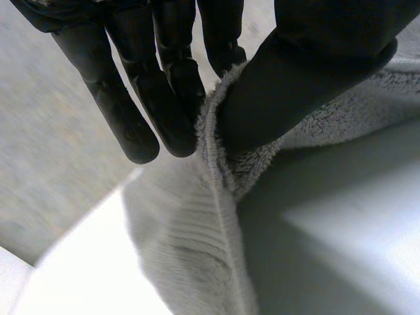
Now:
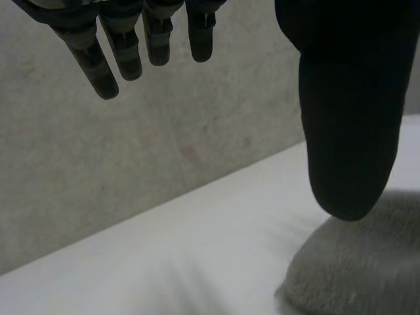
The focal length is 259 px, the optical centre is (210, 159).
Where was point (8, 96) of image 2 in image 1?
out of view
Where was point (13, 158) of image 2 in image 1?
out of view
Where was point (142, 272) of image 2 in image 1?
[158, 207]
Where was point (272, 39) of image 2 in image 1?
out of view
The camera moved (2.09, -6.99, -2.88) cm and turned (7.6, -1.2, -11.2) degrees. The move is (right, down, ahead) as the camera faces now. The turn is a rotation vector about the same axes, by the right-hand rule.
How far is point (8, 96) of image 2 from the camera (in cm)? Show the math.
Same point in image 1: out of view, so can't triangulate
Estimated depth ≈ 53.1 cm
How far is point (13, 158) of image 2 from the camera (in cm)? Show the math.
Same point in image 1: out of view, so can't triangulate
Estimated depth ≈ 54.9 cm
